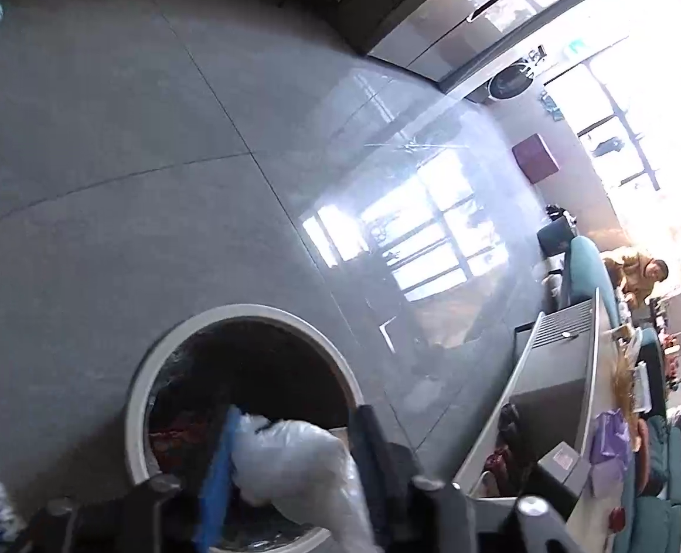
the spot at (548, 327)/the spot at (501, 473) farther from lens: The spot at (548, 327)
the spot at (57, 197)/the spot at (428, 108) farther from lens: The spot at (428, 108)
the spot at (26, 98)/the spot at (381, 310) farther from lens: The spot at (381, 310)
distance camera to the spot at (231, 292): 61 centimeters
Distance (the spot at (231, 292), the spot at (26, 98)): 62 centimeters
